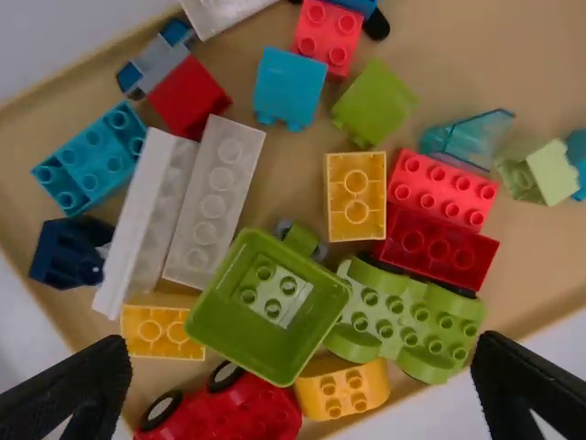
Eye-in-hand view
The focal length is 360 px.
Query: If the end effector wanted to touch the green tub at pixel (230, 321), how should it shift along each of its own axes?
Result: 3.7 cm left, 5.3 cm down, 7.3 cm forward
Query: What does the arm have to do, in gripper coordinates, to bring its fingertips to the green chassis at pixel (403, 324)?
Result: 5.9 cm right, 7.2 cm down, 9.0 cm forward
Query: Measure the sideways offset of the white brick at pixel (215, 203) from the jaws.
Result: 4.9 cm left
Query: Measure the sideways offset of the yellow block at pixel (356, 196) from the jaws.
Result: 3.0 cm right
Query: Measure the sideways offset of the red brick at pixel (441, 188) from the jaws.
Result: 8.1 cm right
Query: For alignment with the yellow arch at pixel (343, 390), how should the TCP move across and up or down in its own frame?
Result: 2.6 cm right, 11.5 cm down
